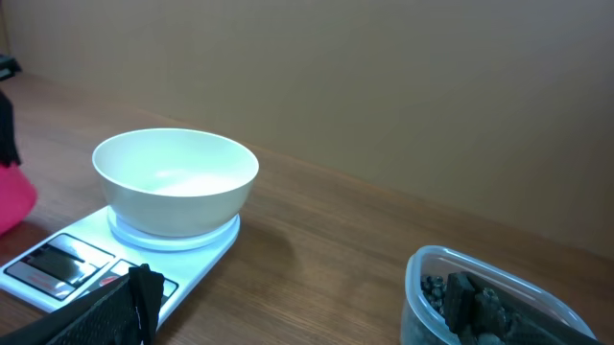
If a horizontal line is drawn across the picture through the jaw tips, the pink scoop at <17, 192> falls above it.
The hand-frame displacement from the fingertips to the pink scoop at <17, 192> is 30 cm to the left, 8 cm down and 21 cm forward.
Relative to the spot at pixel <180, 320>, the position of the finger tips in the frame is higher.
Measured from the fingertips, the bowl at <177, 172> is 35 cm away.
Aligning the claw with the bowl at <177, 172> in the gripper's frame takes 17 cm to the left and 10 cm down.
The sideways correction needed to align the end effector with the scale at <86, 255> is 21 cm to the left.
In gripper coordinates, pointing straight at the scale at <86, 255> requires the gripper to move down.
